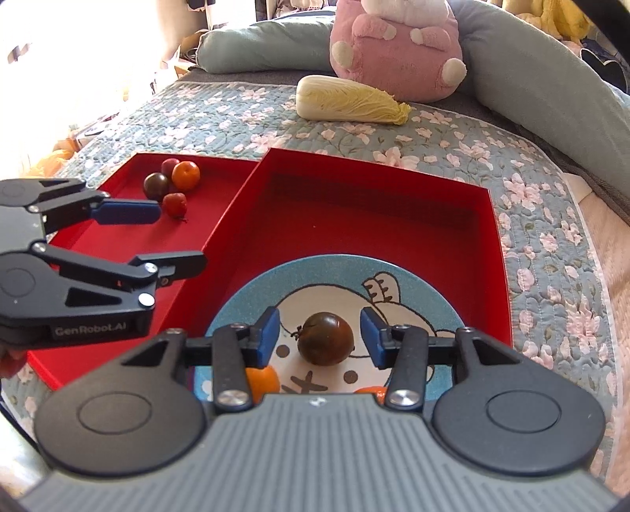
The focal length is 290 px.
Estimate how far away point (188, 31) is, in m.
1.585
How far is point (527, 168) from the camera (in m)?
0.375
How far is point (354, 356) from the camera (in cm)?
21.3
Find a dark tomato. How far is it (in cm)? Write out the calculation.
Location: (324, 342)
Edge pixels: (306, 319), (343, 361)
Apparent span = sqrt((343 - 306)**2 + (361 - 319)**2) = 56 px
True span ~ 4.0 cm
Depth = focal length * true span / apparent span = 290 * 4.0 / 56 = 20.7 cm
